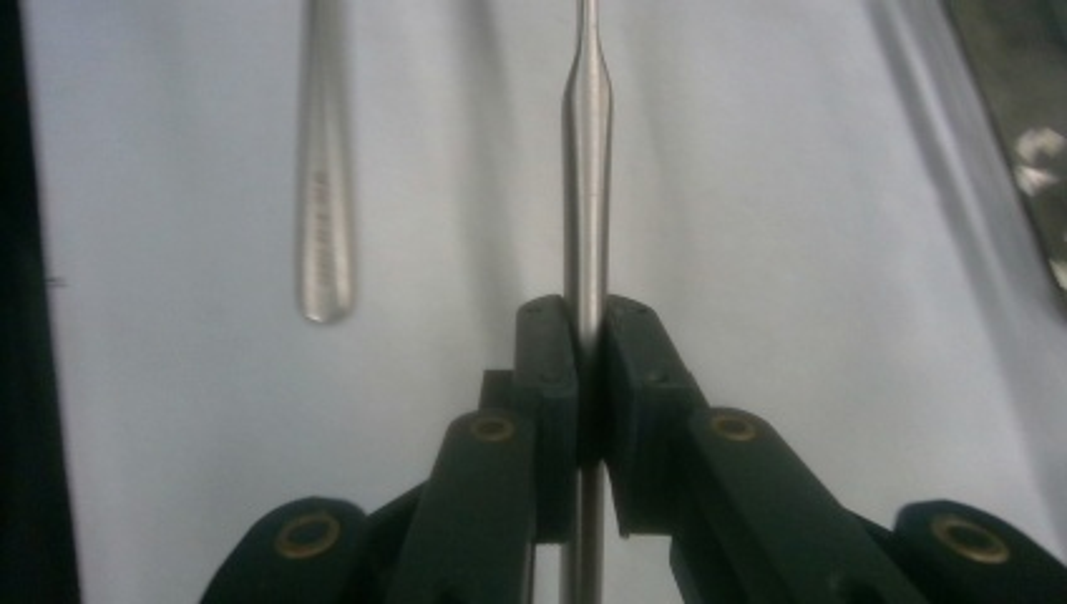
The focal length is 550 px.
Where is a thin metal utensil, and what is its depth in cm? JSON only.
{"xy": [323, 179], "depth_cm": 14.6}
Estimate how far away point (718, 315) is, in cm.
14.9
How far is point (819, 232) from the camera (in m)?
0.156
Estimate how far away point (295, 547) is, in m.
0.053
